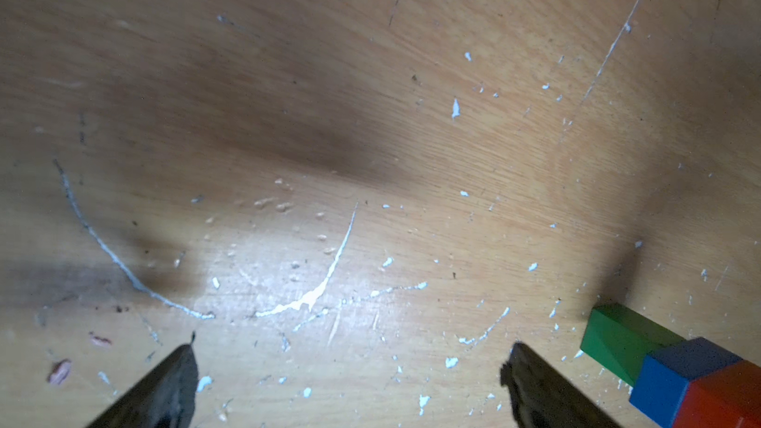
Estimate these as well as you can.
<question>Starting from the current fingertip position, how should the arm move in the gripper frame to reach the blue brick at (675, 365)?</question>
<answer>Right: 18.2 cm, down: 7.4 cm and forward: 4.8 cm.</answer>
